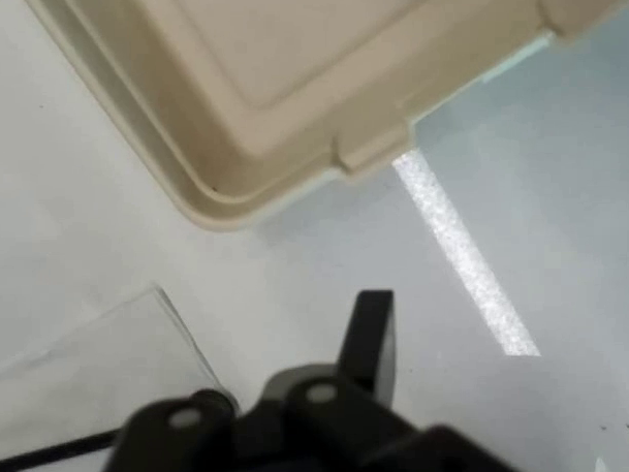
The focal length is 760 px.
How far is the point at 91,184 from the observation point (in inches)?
13.03

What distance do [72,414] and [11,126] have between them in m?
0.126

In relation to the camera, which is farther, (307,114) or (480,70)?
(307,114)

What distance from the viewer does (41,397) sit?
0.360 meters

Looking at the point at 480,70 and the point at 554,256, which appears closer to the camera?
the point at 480,70

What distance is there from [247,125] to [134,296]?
0.091m

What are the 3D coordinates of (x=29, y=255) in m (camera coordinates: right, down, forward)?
(-0.117, 0.008, 0.346)

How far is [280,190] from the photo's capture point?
0.270m

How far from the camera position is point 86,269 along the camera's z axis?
34.0 cm

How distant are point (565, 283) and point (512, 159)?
0.053 metres

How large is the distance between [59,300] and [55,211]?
0.126ft

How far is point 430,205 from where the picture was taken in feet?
0.960

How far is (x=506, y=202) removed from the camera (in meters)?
0.284

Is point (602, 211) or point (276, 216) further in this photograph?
point (276, 216)

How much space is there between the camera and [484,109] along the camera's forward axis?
0.279 metres

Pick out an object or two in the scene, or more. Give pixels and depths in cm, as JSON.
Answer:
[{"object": "thin pale sheet", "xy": [84, 377], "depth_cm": 35.2}]

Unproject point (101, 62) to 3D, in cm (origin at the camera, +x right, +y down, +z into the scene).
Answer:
(-7.2, -6.0, 28.1)

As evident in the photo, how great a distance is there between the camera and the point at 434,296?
11.80 inches
